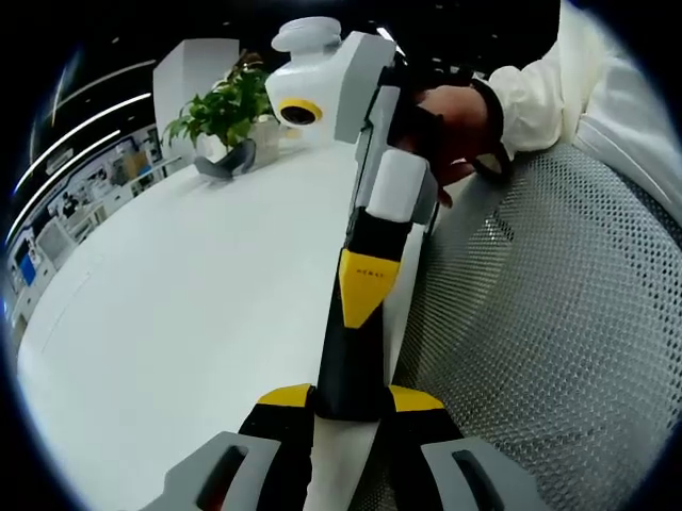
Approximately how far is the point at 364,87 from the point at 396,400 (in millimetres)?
149

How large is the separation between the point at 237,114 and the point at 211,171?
18.0 centimetres

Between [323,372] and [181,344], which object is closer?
[323,372]

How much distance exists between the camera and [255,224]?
10.92 inches

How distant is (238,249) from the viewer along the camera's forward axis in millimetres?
234

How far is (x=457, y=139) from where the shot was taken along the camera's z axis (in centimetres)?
11.2

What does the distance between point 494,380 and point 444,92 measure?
0.166 m

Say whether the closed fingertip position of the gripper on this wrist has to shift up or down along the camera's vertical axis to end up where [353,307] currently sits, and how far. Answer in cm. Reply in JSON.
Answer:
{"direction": "up", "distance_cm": 3.2}

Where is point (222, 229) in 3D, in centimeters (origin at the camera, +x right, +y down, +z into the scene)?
(-18.1, -6.1, 27.2)

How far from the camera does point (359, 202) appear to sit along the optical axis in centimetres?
10.0

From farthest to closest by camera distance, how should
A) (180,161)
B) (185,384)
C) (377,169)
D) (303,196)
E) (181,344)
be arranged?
1. (180,161)
2. (303,196)
3. (181,344)
4. (185,384)
5. (377,169)

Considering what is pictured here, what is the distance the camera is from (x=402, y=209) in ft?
0.313

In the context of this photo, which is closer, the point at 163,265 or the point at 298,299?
the point at 298,299

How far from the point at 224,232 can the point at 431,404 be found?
11.74 inches

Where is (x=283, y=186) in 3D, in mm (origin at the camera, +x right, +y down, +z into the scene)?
(-125, -159, 378)

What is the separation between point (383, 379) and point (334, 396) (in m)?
0.032

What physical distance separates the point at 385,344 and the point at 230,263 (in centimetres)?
17.7

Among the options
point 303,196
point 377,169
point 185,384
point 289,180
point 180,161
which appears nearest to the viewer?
point 377,169

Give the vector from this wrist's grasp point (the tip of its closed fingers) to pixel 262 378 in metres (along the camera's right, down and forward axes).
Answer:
(-0.056, 0.018, 0.002)

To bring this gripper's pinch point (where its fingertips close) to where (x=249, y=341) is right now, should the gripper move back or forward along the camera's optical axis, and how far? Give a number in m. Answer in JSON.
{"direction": "forward", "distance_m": 0.023}

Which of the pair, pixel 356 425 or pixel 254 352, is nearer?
pixel 356 425

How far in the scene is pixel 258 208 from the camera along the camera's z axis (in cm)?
31.4

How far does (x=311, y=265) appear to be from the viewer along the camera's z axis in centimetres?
21.0

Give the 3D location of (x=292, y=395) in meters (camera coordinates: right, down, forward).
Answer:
(-0.027, 0.055, 0.088)

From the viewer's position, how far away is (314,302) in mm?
175

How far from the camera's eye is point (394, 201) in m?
0.094

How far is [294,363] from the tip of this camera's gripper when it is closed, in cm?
3.8
